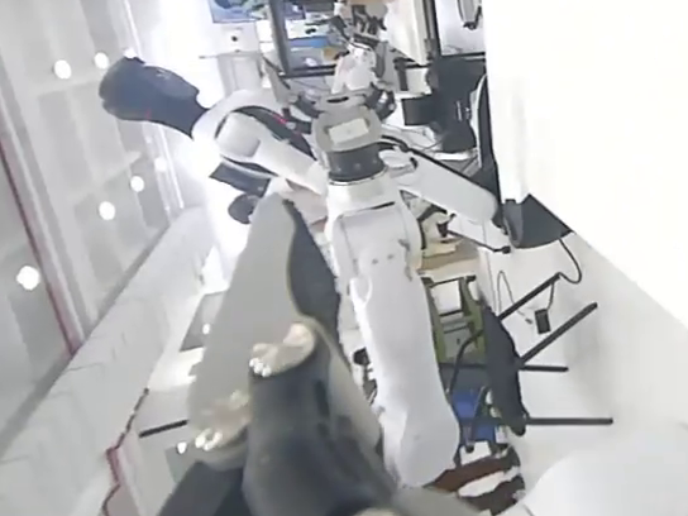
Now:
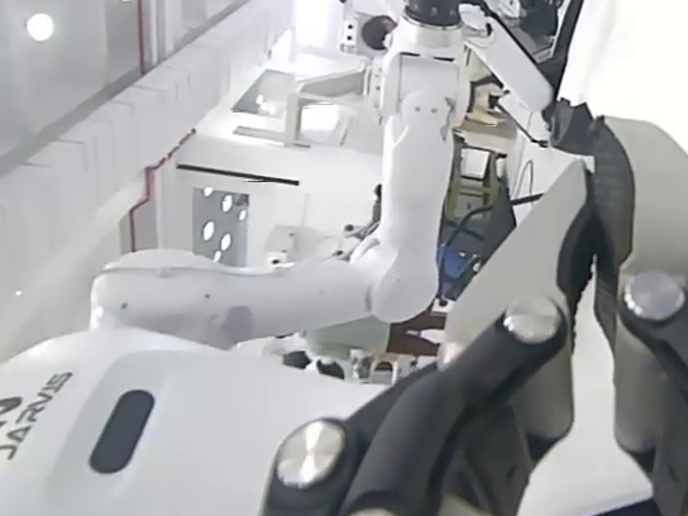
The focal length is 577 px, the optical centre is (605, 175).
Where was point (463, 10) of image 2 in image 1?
[384, 156]
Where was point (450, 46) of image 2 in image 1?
[384, 191]
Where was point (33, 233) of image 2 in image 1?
out of view
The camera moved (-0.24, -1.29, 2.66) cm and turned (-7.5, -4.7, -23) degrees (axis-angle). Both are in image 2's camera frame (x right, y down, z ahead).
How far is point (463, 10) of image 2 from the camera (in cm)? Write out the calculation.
In image 1: (384, 156)
Lens distortion: small
Corrected for the turn = (384, 156) rotated by (7.5, 4.7, 23) degrees = (471, 7)
Parallax in x = 471 - 463 = 8 px, too small to triangulate
Estimated depth ≈ 68.1 cm
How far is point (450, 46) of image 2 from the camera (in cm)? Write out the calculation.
In image 1: (384, 191)
Lens distortion: small
Corrected for the turn = (384, 191) rotated by (7.5, 4.7, 23) degrees = (459, 40)
Parallax in x = 459 - 450 = 9 px, too small to triangulate
Estimated depth ≈ 66.6 cm
